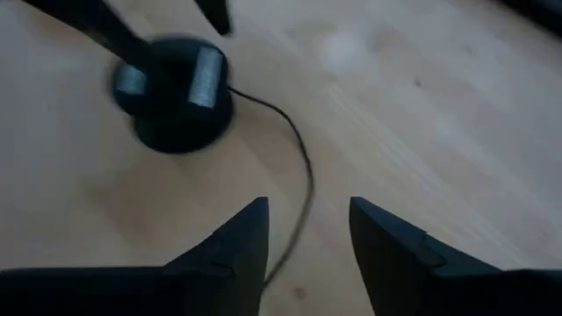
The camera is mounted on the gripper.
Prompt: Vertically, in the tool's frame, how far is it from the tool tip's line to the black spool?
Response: up 1.9 centimeters

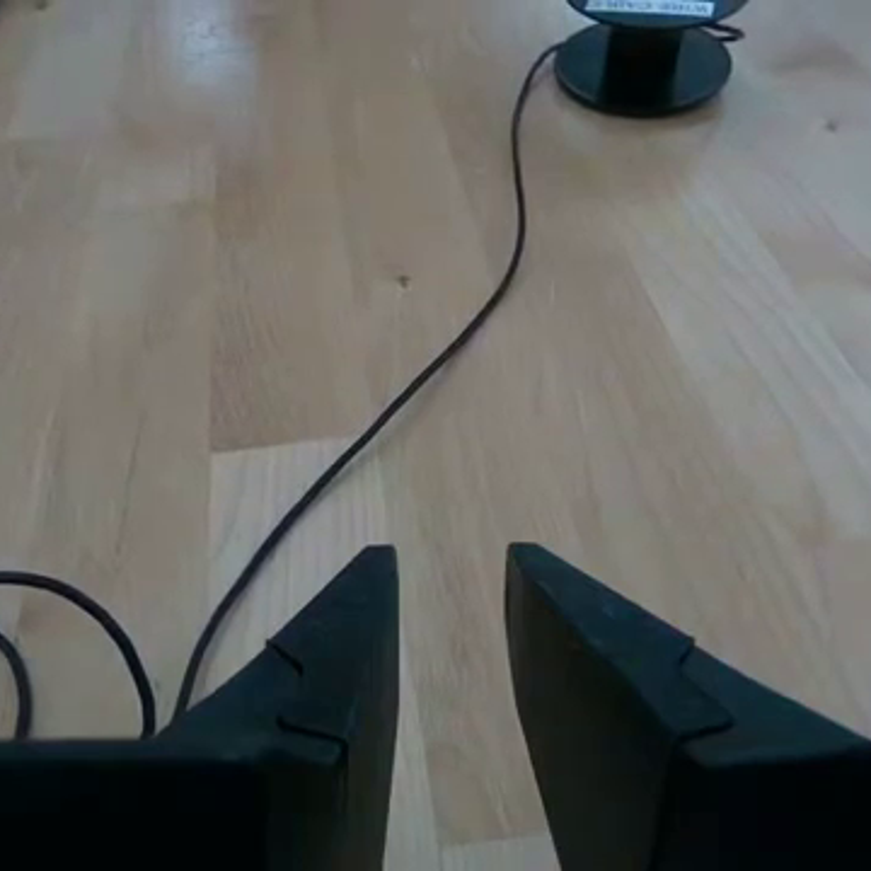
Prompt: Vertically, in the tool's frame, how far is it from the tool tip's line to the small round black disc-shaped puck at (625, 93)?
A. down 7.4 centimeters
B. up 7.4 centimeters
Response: B

